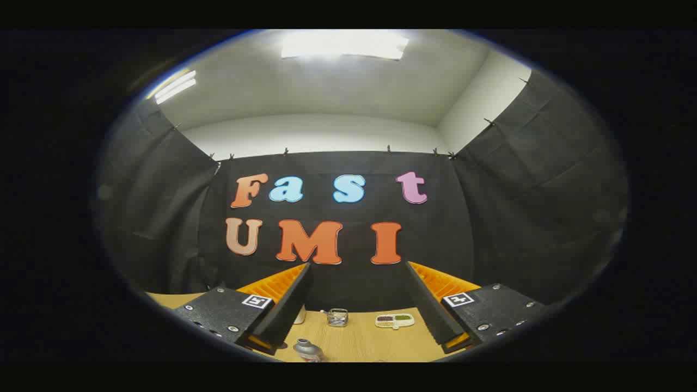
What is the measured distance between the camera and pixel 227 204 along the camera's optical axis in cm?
105.5

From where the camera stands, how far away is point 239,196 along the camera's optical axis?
108.8 centimetres

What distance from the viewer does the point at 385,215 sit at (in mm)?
1060

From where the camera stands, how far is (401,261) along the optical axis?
946 millimetres

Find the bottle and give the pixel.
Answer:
[307, 350]

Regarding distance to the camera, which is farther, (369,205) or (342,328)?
(369,205)

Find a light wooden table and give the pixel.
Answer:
[359, 340]

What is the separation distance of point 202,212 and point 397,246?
1.351 meters

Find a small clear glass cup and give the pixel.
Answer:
(337, 317)

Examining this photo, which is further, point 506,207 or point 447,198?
point 447,198

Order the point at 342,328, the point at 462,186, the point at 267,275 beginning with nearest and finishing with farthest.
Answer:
the point at 342,328 < the point at 267,275 < the point at 462,186

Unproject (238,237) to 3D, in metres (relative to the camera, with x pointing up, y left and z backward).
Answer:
(-0.258, 0.755, -0.968)

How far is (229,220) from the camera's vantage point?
3.323ft

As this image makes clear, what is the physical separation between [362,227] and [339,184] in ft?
1.148

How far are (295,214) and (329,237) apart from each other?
0.269m

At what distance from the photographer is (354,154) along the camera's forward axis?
1263 mm

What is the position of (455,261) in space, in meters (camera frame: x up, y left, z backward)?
(-0.427, -0.646, -0.950)

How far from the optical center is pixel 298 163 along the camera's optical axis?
1214 mm

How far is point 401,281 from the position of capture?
0.893 metres

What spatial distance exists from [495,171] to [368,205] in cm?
93.1
